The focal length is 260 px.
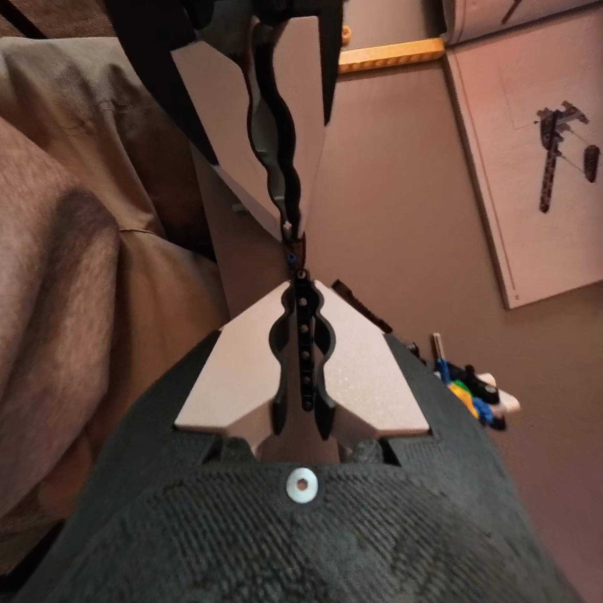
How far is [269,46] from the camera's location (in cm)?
11.2

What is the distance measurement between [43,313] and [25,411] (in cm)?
6.4

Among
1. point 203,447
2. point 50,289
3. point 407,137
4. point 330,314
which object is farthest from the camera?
point 407,137

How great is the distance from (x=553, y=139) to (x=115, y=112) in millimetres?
338

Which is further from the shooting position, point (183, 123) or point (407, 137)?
point (407, 137)

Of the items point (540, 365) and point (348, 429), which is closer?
point (348, 429)

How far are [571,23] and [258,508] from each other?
0.33 metres

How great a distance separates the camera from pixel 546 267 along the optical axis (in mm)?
190

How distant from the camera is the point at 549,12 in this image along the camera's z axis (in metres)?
0.17

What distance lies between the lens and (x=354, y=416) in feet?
0.22

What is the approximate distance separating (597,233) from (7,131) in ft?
1.24

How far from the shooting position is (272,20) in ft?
0.37

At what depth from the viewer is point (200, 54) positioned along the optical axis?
10.1 cm

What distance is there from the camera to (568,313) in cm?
19.6

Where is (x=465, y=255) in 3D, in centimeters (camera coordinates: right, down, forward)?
(12.1, -3.3, 19.2)

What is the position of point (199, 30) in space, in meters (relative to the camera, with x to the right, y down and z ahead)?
(-0.049, -0.130, 0.128)

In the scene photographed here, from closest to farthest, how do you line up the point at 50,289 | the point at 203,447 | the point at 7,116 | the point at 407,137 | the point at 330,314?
the point at 203,447 → the point at 330,314 → the point at 50,289 → the point at 407,137 → the point at 7,116

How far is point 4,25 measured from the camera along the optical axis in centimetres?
81.1

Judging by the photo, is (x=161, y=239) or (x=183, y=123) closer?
(x=183, y=123)

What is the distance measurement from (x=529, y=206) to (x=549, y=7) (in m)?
0.12

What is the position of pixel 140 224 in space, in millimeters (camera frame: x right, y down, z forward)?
(-137, -65, 225)

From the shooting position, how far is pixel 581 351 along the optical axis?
198 millimetres

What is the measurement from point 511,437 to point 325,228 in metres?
0.22
